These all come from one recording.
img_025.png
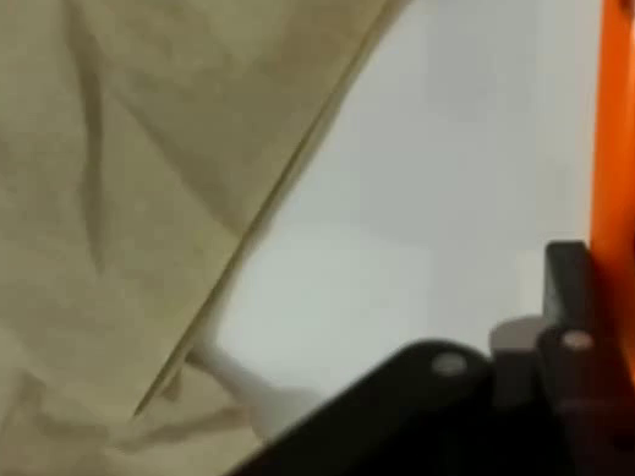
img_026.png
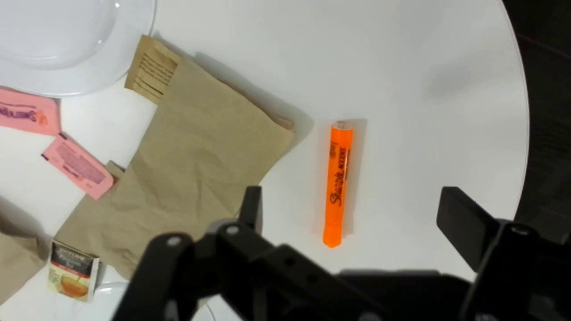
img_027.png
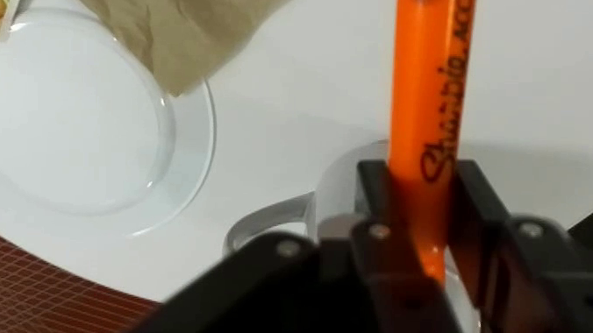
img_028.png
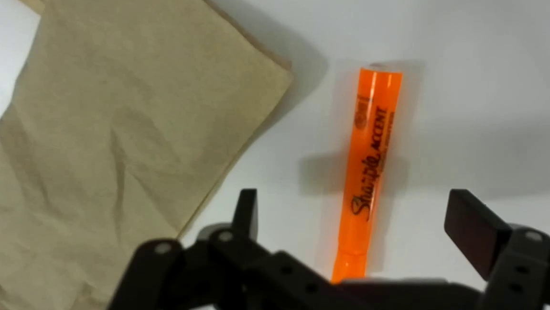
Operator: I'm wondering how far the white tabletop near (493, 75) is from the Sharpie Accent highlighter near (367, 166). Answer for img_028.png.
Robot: 2.7 in.
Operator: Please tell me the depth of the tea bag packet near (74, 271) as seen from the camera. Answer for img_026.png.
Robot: 13.1 in.
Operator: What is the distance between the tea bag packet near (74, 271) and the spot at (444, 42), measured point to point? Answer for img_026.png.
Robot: 15.7 in.
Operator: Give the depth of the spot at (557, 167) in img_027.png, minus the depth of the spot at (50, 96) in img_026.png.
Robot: 4.6 in.
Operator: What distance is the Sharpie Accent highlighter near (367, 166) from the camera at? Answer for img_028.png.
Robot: 6.3 in.
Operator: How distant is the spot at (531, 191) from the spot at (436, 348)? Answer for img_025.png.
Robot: 3.1 in.
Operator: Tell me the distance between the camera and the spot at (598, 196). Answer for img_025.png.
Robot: 5.6 in.
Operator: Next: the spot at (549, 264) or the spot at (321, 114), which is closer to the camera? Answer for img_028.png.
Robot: The spot at (549, 264).
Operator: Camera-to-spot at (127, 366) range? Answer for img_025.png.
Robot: 8.6 in.
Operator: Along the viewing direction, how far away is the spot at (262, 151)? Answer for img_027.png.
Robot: 15.9 in.
